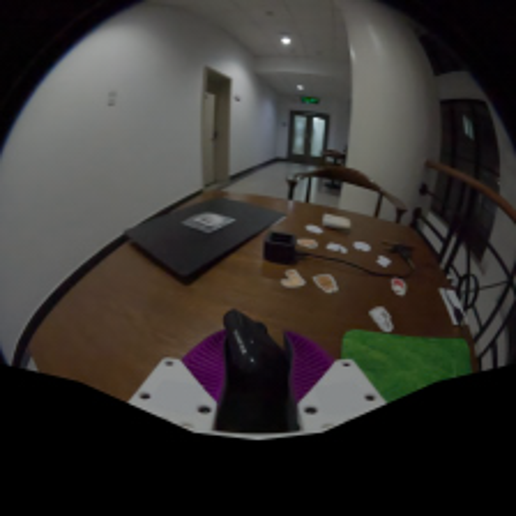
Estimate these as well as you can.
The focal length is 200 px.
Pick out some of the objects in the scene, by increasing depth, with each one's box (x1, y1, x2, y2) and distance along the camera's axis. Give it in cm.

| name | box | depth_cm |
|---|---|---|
| paper sticker | [369, 306, 394, 332] | 22.9 |
| paper sticker | [392, 279, 408, 297] | 28.0 |
| paper sticker | [313, 274, 339, 293] | 28.8 |
| paper sticker | [281, 270, 306, 288] | 29.5 |
| black charging dock | [265, 233, 297, 265] | 31.5 |
| black laptop | [127, 198, 286, 281] | 34.5 |
| wooden chair | [288, 166, 408, 223] | 108.8 |

